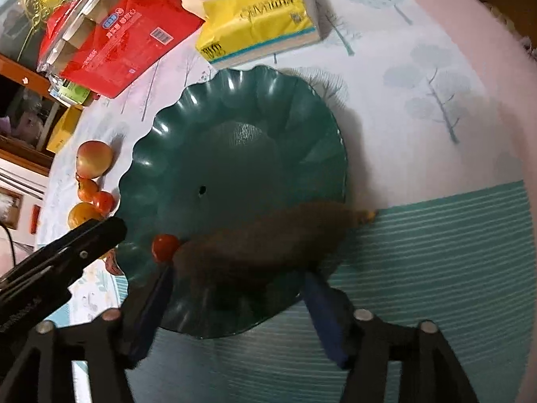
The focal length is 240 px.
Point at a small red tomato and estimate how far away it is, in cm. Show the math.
Location: (165, 246)
Endpoints: (154, 261), (172, 234)
Size in pixels = sqrt((172 - 154)^2 + (261 - 234)^2) = 32 px
Physical size: about 2.8 cm
Distance from the camera = focal length * physical size / size in pixels = 240 * 2.8 / 32 = 21.0 cm
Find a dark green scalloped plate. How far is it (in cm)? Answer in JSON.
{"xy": [235, 152], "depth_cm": 20.7}
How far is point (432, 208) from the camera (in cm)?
11.6
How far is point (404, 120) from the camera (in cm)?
13.8
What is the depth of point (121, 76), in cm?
40.7
